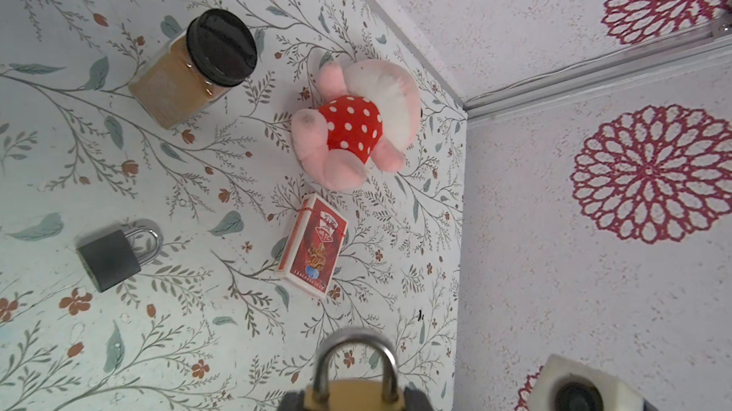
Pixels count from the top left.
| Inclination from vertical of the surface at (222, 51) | 83° |
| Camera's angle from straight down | 50° |
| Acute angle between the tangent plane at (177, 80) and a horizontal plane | 87° |
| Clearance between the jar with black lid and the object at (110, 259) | 2.8 inches |
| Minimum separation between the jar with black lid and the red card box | 5.5 inches |
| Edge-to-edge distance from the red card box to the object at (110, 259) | 4.3 inches |
